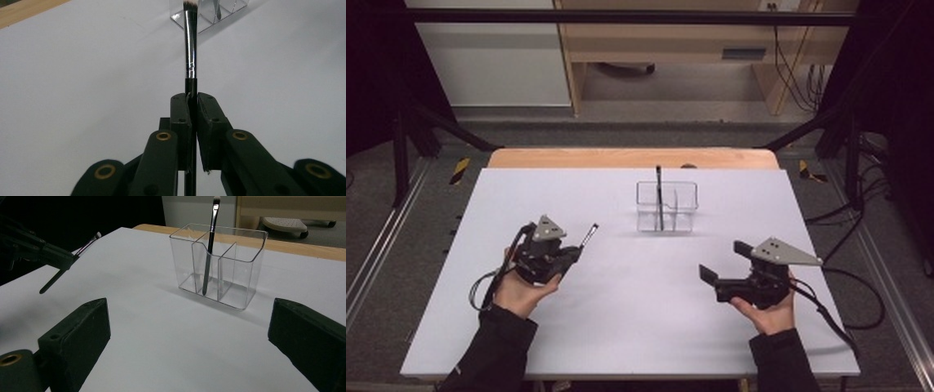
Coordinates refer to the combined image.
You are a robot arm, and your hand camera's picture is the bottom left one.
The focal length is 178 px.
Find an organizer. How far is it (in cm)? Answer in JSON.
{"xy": [219, 263], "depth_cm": 24.2}
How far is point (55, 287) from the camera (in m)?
0.405
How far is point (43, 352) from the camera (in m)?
0.057
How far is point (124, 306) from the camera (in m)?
0.319
